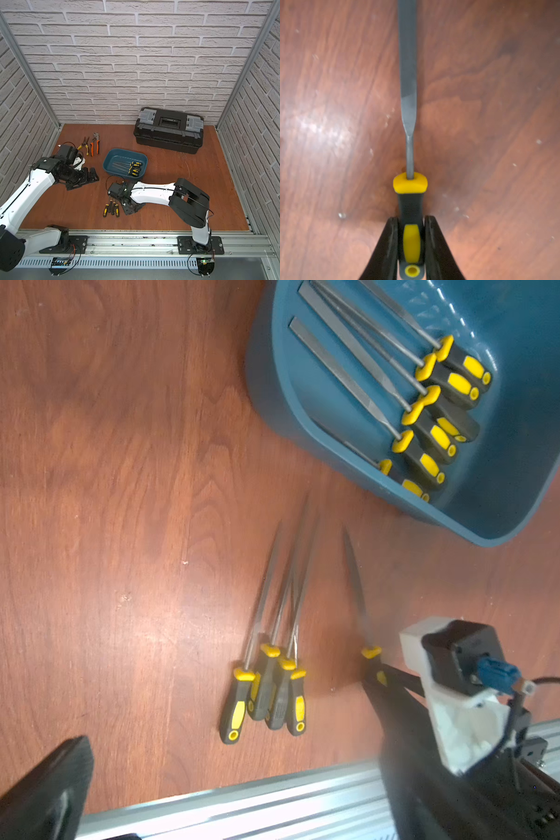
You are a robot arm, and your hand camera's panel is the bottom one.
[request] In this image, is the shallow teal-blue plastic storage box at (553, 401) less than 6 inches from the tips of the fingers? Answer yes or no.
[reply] No
